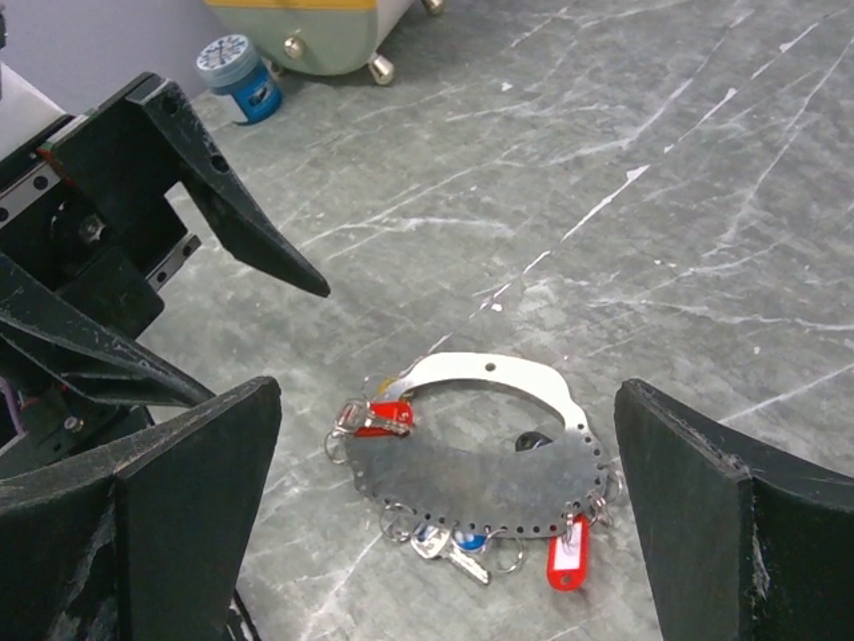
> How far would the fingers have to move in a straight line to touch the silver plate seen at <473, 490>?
23.3 centimeters.
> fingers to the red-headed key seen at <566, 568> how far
21.0 centimeters.
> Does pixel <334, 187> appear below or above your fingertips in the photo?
Above.
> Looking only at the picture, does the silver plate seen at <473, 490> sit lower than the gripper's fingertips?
Yes.
